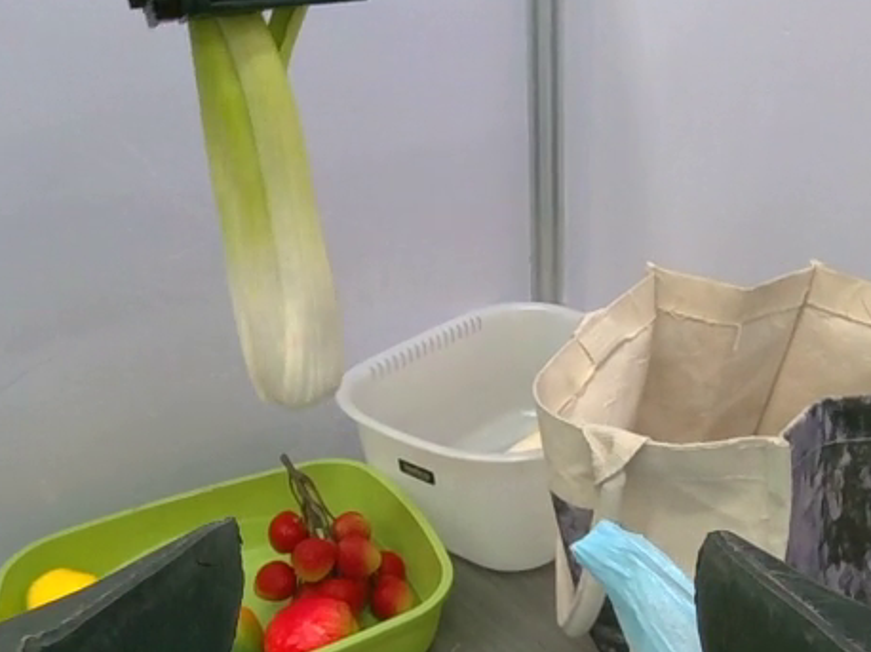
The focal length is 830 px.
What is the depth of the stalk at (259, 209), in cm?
39.8
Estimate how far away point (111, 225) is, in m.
0.715
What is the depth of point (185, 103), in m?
0.716
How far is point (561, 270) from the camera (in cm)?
101.3
